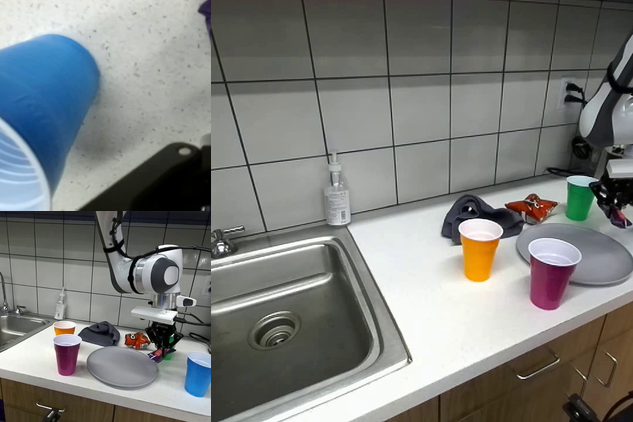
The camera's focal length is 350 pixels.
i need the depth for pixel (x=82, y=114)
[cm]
21.5 cm
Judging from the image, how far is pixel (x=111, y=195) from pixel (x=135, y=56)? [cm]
14.9 cm
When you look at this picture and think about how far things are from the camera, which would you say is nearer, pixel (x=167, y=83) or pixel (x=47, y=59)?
pixel (x=47, y=59)
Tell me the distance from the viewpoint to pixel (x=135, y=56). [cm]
23.7 cm
